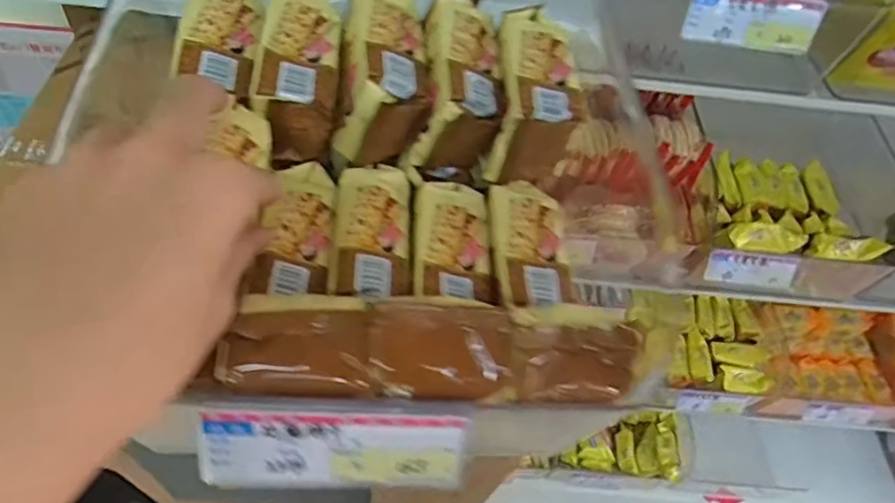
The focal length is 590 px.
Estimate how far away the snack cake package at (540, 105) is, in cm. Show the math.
Edge pixels: (536, 6), (517, 181)
Actual size: about 10.5 cm
Size in the image = sqrt((536 - 517)^2 + (181 - 6)^2) = 176 px
Distance = focal length * actual size / size in the image = 590 * 10.5 / 176 = 35.2 cm
